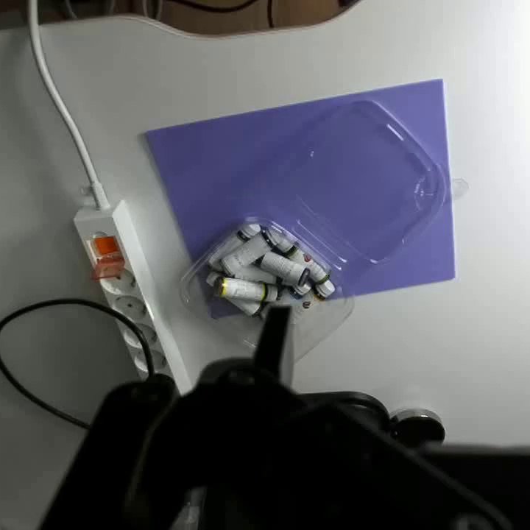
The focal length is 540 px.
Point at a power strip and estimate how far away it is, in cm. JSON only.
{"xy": [129, 291], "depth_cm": 65.4}
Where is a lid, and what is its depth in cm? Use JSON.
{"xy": [361, 177], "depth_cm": 63.4}
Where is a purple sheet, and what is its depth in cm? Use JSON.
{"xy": [221, 155], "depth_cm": 60.9}
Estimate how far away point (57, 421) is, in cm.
80.3
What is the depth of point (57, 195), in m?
0.623
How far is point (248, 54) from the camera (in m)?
0.557
